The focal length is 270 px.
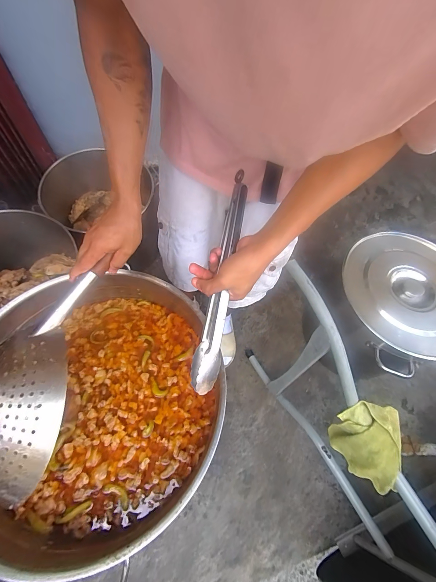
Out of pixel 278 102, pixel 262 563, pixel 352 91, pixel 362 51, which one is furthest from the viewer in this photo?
pixel 262 563

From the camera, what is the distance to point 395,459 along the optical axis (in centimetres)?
57.6

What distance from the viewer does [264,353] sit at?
116.0 centimetres

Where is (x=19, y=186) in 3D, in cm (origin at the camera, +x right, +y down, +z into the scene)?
(-90.0, -47.5, 120.5)

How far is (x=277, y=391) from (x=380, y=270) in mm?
545

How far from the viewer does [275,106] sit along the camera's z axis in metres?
0.24

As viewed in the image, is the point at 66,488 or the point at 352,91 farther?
the point at 66,488

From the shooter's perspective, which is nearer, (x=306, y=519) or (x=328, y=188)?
(x=328, y=188)

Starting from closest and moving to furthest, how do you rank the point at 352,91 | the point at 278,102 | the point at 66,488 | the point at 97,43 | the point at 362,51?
the point at 362,51 → the point at 352,91 → the point at 278,102 → the point at 97,43 → the point at 66,488

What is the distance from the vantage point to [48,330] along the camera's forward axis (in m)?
0.45

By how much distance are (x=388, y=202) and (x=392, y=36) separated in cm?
170.1

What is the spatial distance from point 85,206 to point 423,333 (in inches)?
53.36

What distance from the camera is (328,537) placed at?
921 millimetres

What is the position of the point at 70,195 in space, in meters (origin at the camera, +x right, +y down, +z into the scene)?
(-0.605, -0.396, 1.095)

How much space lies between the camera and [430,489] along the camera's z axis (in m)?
1.01

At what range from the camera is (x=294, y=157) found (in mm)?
307

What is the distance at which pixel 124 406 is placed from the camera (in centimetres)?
58.7

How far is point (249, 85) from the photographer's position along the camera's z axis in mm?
232

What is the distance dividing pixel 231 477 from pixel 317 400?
1.464 feet

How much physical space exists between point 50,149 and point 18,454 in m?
1.28

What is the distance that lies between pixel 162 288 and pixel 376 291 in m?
0.68

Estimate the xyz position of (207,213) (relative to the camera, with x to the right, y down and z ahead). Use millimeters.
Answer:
(-25, -186, 630)

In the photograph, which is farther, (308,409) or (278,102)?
(308,409)
